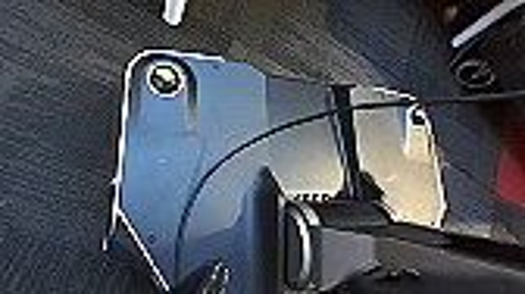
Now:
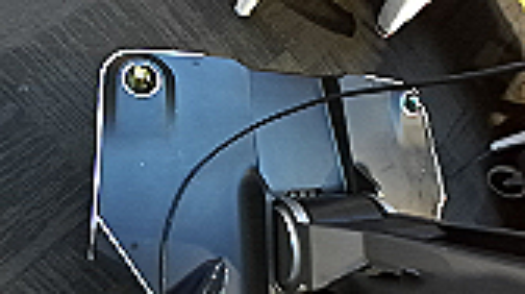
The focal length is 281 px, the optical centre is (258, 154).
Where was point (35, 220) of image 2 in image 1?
out of view
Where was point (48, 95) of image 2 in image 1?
[25, 200]
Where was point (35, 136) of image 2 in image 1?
[35, 243]
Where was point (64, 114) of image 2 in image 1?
[50, 210]
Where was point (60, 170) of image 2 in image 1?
[76, 261]
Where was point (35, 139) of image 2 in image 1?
[37, 245]
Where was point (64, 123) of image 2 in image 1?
[55, 218]
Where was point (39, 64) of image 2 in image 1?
out of view
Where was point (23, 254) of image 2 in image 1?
out of view
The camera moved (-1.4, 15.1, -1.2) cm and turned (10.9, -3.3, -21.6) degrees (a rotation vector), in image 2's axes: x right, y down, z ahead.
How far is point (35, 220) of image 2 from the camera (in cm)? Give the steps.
Same point in image 1: out of view, so can't triangulate
Depth ≈ 56.8 cm
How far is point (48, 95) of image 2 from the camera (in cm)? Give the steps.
Same point in image 1: (25, 200)
Lens distortion: small
With the camera's turn undone = (25, 200) rotated by (-10.9, 3.3, 21.6) degrees = (37, 167)
Disparity in y = 167 − 95 = 72 px
Pixels from centre = 167 − 154 = 13 px
Depth = (focal length × move down − pixels from centre × move ahead) ÷ disparity = (281 × 15.1 − 13 × (-1.2)) ÷ 72 = (4243.1 − (-15.6)) ÷ 72 = 4258.7 ÷ 72 = 59.1 cm
